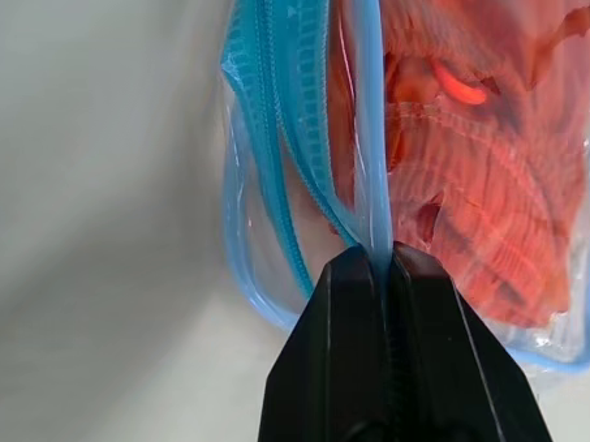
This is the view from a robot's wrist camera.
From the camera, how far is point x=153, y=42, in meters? 0.110 meters
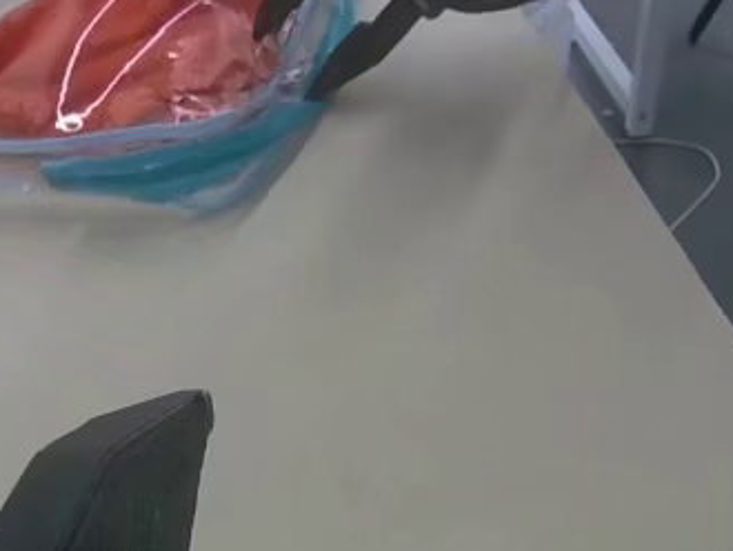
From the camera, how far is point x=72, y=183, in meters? 0.392 meters
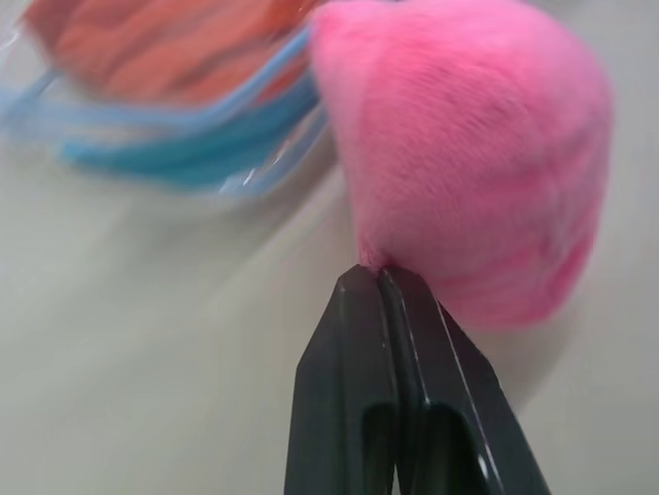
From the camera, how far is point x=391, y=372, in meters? 0.060 meters
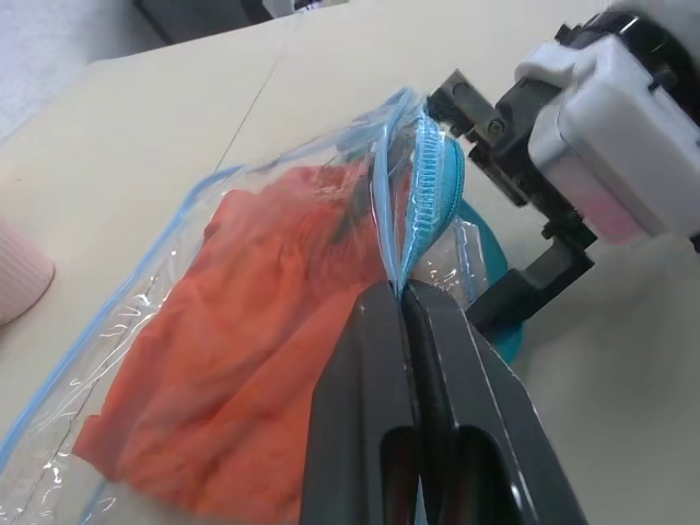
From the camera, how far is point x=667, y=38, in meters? 0.117 meters
